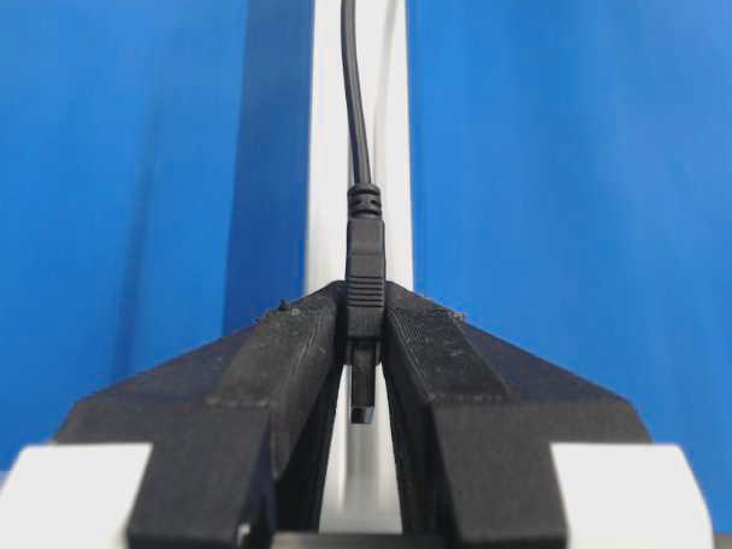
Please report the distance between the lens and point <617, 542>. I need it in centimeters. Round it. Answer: Roughly 6cm.
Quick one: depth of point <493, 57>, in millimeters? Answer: Roughly 269mm.
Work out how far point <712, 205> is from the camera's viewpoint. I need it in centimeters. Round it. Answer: Roughly 26cm.
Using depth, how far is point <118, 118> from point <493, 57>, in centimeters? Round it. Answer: Roughly 13cm.
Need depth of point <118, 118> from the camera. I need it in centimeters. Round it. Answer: Roughly 24cm.
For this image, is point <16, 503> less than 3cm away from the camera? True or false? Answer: False.
